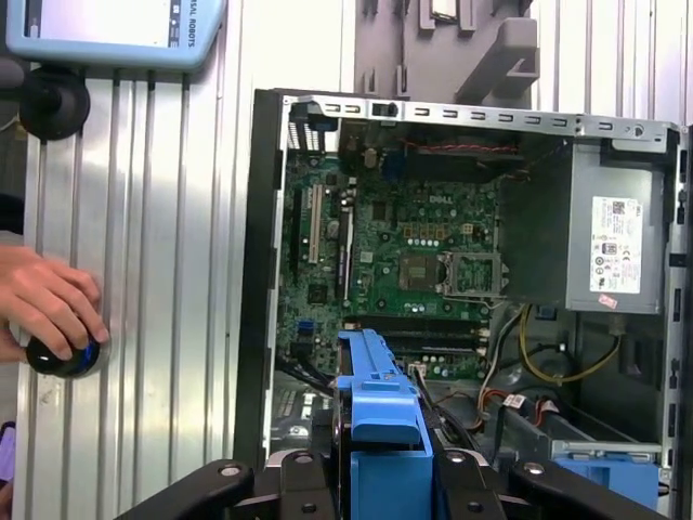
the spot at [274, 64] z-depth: 20 inches
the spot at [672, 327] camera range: 13 inches
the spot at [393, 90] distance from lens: 19 inches
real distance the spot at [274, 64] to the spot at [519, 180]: 12 inches
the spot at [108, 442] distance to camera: 19 inches
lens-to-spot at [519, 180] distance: 18 inches
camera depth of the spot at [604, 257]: 14 inches
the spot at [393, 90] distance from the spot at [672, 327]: 14 inches
